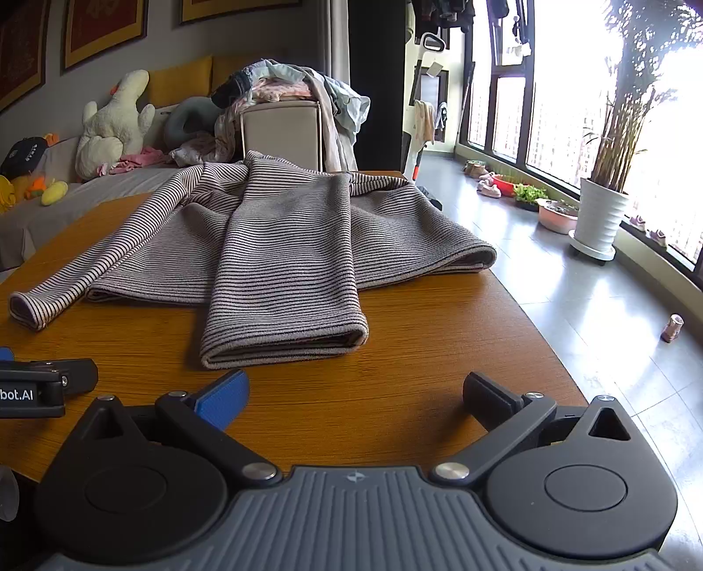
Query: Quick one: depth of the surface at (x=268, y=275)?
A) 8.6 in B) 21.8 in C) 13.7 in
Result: A
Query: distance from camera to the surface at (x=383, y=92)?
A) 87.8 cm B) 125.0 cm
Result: B
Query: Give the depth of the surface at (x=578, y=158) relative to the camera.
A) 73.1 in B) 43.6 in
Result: A
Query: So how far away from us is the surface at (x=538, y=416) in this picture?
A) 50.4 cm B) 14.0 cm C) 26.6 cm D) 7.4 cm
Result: D
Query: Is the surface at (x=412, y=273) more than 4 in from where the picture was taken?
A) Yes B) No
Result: A
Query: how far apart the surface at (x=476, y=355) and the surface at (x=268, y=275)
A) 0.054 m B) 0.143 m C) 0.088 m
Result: B
